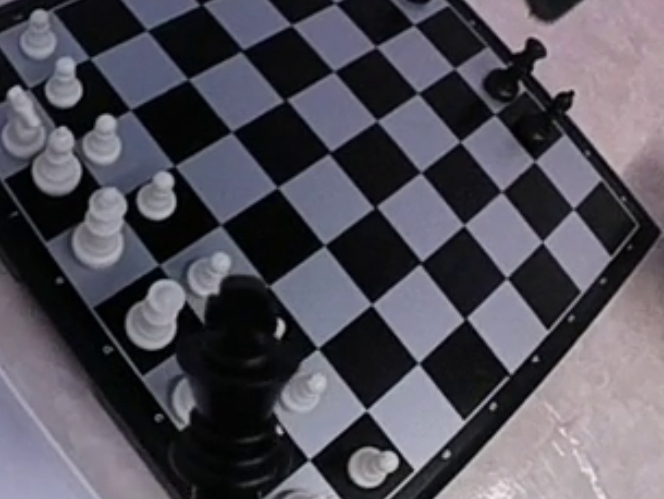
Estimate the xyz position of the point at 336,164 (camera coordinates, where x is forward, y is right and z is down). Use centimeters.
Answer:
(34.0, 0.2, -3.7)

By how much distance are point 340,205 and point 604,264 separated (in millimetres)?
145

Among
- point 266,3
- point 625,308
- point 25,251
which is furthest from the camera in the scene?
point 625,308

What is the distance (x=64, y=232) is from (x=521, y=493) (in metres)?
0.227

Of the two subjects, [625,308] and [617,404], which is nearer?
[617,404]

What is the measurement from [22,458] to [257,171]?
0.152m

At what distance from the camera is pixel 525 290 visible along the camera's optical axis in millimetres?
353

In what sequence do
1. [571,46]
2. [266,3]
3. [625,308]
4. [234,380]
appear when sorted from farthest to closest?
[571,46], [625,308], [266,3], [234,380]

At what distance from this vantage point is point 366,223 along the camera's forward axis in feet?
1.098

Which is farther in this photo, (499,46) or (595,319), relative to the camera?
(499,46)

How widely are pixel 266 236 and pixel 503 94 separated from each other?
15.8 cm

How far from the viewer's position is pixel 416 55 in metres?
0.384

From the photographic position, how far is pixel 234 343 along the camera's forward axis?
8.2 centimetres

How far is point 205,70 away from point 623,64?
0.290 metres

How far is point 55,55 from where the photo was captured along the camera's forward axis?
31.1cm

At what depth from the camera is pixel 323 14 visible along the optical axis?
37.3cm

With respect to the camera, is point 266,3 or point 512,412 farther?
point 266,3

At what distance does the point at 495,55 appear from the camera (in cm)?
40.6

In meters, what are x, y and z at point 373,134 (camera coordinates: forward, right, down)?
(0.354, 0.020, -0.053)

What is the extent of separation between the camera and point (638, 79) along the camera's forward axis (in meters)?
0.475

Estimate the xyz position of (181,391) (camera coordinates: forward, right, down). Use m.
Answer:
(0.276, -0.054, 0.052)

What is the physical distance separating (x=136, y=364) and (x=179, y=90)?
4.86 inches

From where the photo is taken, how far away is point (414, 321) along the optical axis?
32.5 centimetres
